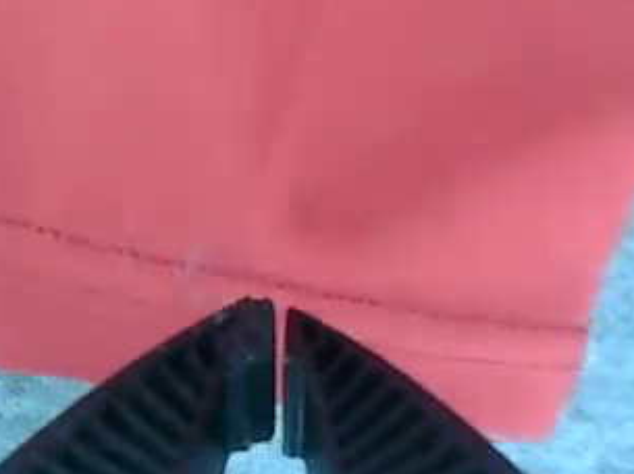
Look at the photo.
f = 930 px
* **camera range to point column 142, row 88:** 0.142 metres
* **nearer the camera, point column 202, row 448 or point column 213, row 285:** point column 202, row 448
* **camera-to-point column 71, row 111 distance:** 0.145 metres
